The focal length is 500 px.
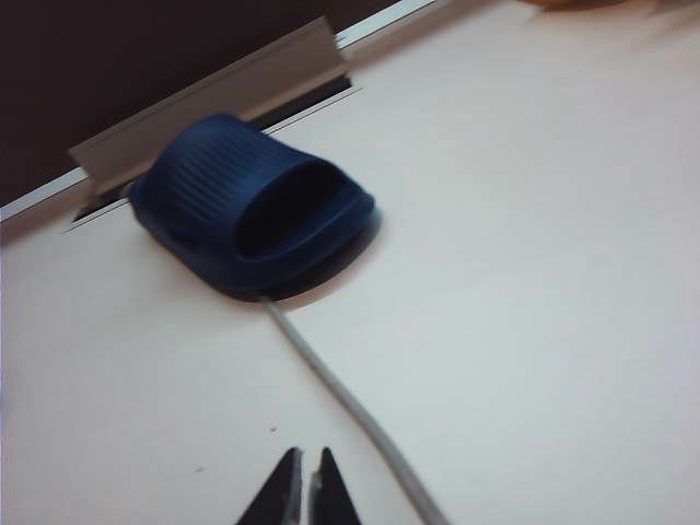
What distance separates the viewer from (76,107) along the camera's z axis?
63.4cm

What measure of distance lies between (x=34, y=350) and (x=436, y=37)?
479 mm

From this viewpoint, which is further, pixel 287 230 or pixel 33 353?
pixel 33 353

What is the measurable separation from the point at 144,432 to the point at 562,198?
10.59 inches

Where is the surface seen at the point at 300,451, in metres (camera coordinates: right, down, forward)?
(-0.026, 0.088, 0.231)

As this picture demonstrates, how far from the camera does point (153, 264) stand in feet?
1.42

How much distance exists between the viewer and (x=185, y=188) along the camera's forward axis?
0.34m

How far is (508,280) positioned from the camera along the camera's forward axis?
25.0cm

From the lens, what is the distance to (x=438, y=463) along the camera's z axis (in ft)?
0.65

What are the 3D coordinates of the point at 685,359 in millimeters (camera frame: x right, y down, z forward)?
(123, 37, 186)

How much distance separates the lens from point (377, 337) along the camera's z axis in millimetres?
260

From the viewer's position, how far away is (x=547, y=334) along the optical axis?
219mm

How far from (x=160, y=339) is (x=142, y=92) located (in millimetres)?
414

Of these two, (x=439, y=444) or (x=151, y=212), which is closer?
(x=439, y=444)

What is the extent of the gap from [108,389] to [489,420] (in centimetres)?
25.1

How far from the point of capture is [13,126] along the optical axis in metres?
0.64

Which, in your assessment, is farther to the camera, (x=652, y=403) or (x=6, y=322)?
(x=6, y=322)
